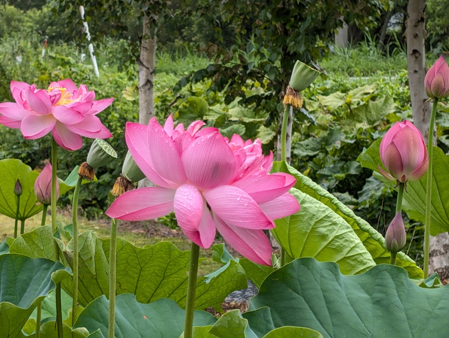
Prompt: What depth does the camera see the large pink lotus flower in bloom at pixel (207, 186) at in meters? Round it.
Response: Roughly 0.9 m.

Prompt: Which of the green stalk at pixel (429, 191) and the green seed pod with brown stamens at pixel (131, 170) is at the front, depth-wise?
Response: The green seed pod with brown stamens.

Prompt: Checking: how far is pixel (85, 289) from my camera right now in meters? Round it.
Response: Roughly 1.3 m.

